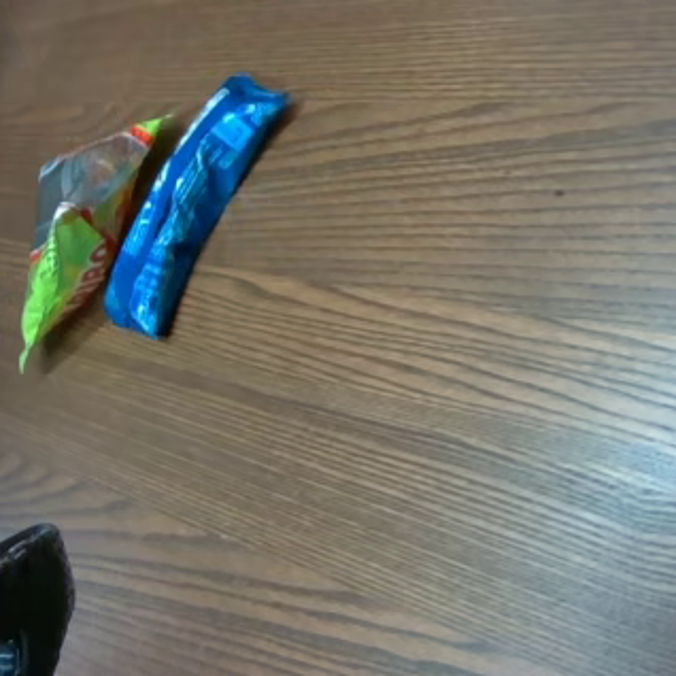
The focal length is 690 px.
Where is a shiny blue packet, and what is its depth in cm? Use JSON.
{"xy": [203, 173], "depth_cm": 45.5}
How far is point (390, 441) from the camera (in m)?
0.380
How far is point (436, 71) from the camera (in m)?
0.424
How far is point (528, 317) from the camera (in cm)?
36.1
